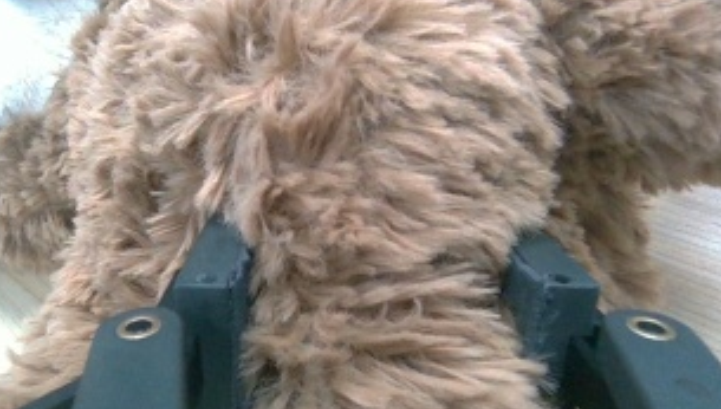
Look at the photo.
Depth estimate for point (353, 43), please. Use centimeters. Seen from the camera, point (353, 43) lies at a depth of 8.5 cm.
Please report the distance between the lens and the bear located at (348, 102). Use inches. Along the camera's viewing axis, the bear located at (348, 102) is 3.3 in out.
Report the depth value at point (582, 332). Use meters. From the viewpoint of this photo, point (582, 332) is 0.076 m away.
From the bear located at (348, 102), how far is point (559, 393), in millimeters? The actual distance between the bear located at (348, 102) and point (559, 393) is close to 55 mm.
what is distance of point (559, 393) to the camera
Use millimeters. The z-distance from the camera to point (559, 393) is 78 mm.
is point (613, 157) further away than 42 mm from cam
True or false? true
